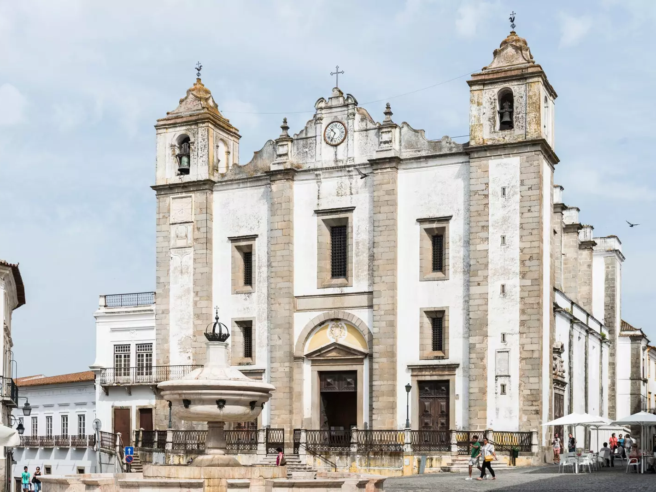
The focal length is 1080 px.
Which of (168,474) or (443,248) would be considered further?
(443,248)

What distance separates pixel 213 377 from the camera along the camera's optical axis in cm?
1854

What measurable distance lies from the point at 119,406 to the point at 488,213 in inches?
688

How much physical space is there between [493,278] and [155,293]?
13.7m

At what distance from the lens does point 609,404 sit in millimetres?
51469

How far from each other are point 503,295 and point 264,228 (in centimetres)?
955

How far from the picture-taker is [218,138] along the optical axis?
4199cm

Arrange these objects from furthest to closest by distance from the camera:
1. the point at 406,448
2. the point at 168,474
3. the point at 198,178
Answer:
1. the point at 198,178
2. the point at 406,448
3. the point at 168,474

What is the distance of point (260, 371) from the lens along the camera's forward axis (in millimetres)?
38824

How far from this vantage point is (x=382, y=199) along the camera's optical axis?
123ft

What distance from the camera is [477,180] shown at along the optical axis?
3616 cm

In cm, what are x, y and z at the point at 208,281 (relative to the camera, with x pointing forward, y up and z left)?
(4030, -132, 445)

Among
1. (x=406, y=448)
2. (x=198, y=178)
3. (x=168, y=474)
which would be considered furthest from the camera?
(x=198, y=178)

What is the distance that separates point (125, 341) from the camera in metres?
45.8

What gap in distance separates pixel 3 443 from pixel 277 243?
16.8 m

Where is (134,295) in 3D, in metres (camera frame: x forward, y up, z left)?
(46.76, -2.13, 8.40)

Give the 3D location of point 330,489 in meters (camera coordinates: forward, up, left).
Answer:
(16.64, -3.76, -0.04)

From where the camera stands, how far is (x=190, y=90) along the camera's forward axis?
4268 cm

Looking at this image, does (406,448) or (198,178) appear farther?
(198,178)

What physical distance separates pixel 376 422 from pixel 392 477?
5.01 metres

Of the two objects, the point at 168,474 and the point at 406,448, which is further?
the point at 406,448

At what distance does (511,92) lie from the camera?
3641 cm

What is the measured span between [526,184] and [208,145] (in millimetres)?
12709
